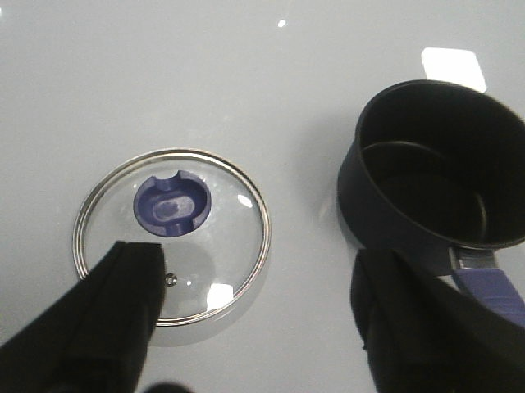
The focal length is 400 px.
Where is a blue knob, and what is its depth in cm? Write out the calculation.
Location: (172, 206)
Opposite edges: (134, 212), (210, 197)
Apparent span = √((210 - 134)² + (212 - 197)²) = 77 px
Physical span ≈ 6.0 cm
Distance from the camera = focal length × physical span / apparent span = 400 × 6.0 / 77 = 31.2 cm
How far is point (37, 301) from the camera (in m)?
0.33
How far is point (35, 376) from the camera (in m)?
0.07
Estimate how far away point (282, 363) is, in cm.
32.2
